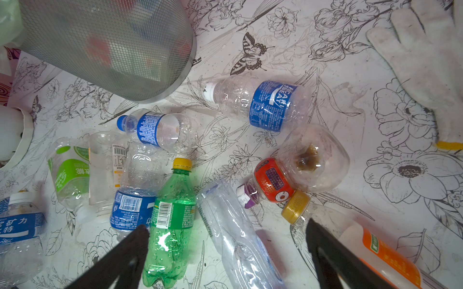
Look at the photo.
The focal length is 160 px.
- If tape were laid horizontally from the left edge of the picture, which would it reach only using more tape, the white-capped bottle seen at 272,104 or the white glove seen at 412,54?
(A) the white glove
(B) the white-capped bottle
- A
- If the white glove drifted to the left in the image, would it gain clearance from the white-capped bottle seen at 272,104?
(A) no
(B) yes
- A
